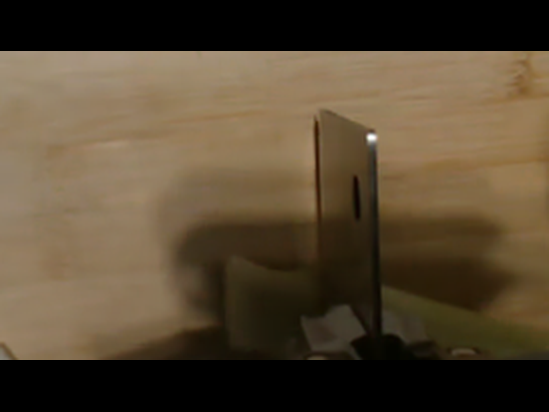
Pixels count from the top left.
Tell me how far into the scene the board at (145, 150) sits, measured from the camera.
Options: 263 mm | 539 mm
263 mm
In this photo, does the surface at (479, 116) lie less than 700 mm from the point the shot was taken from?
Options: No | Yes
Yes
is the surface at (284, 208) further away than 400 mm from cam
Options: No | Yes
No
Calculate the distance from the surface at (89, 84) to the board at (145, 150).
25 mm
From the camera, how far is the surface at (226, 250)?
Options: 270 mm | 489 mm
270 mm
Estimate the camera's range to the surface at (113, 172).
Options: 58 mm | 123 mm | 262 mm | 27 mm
262 mm
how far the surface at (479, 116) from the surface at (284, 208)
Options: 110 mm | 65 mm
65 mm
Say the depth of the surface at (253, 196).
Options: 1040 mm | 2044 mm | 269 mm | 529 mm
269 mm
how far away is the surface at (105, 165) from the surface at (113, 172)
3 mm
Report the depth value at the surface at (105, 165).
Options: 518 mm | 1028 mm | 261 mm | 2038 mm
261 mm
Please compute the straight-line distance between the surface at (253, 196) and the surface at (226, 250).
18 mm
